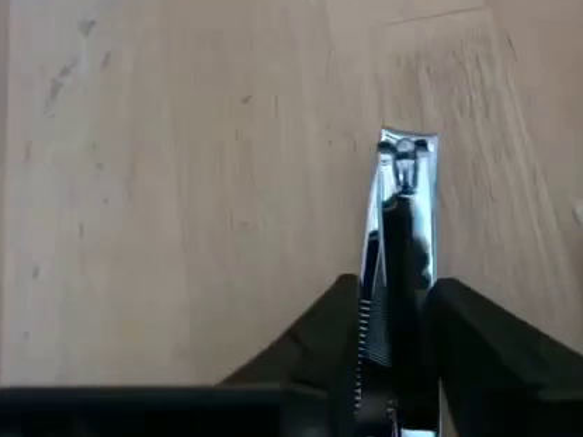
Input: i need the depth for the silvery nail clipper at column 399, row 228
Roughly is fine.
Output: 9 cm
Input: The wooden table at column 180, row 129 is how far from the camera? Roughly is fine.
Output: 11 cm
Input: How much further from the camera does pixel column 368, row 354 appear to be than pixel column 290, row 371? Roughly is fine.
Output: 3 cm
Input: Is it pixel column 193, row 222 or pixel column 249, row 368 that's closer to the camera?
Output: pixel column 249, row 368
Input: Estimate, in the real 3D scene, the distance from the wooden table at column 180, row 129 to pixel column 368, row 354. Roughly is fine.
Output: 6 cm
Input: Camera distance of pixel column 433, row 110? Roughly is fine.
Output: 10 cm
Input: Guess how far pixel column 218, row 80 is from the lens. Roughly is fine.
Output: 11 cm
